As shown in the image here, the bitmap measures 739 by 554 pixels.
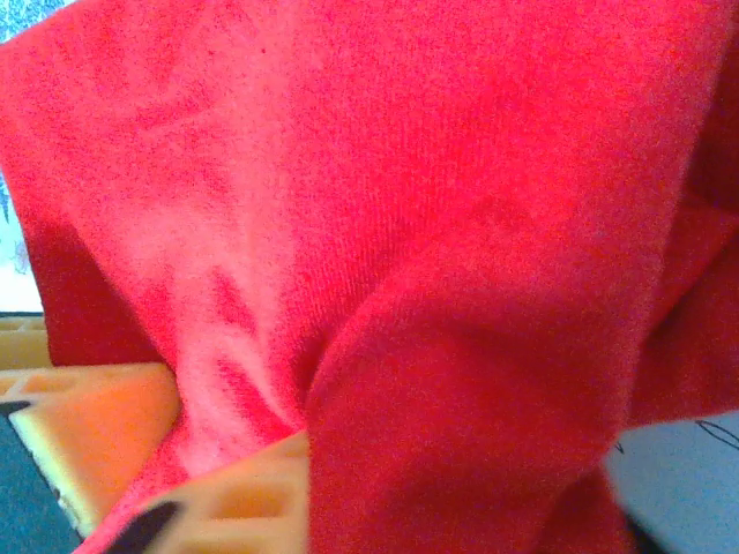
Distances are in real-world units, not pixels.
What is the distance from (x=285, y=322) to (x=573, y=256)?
57mm

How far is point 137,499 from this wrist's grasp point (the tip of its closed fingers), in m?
0.063

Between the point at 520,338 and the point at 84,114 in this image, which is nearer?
the point at 520,338

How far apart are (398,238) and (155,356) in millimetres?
82

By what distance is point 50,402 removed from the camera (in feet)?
0.316

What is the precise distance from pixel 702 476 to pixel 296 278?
0.255 feet

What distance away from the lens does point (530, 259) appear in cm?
6.9

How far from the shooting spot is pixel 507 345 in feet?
0.234

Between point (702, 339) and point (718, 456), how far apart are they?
18mm

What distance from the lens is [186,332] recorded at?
0.115 metres

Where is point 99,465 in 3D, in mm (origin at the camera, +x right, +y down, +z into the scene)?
(-63, 44, 103)

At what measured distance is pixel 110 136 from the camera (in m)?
0.115

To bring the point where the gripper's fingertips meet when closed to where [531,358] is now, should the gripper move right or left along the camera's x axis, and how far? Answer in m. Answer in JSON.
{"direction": "right", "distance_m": 0.024}

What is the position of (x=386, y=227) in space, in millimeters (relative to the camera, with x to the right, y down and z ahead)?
(2, -9, 83)

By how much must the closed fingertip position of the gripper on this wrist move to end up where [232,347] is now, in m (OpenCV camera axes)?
(-0.035, -0.019, 0.014)

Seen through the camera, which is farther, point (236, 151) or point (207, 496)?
point (236, 151)

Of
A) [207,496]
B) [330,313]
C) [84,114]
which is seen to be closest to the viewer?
[207,496]

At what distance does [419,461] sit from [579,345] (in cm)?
3.1

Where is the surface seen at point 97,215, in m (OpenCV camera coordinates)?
(-0.074, -0.017, 0.120)

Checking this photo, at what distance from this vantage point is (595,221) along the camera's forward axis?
0.068 m

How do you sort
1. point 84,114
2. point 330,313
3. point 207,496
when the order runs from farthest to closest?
point 84,114
point 330,313
point 207,496

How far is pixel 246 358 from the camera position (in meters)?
0.105

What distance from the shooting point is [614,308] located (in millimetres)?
70

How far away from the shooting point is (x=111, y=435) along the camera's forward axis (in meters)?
0.106

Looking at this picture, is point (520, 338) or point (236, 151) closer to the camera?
point (520, 338)

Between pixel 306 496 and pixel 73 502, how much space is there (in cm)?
6.9

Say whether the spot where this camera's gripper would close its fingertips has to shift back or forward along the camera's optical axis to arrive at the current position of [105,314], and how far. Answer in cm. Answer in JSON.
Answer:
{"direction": "forward", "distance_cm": 3.7}
